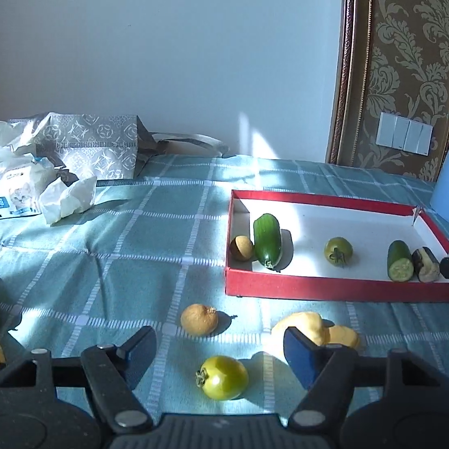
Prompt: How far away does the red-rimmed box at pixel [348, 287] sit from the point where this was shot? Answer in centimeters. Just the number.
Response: 28.1

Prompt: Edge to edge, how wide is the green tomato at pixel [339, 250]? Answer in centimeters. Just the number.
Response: 3.1

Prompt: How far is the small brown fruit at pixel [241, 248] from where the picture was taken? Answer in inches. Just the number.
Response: 13.0

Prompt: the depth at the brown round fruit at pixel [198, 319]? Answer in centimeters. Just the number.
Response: 25.0

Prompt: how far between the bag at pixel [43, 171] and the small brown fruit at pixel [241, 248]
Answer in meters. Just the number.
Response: 0.353

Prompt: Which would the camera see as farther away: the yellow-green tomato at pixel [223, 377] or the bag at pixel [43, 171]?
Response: bag

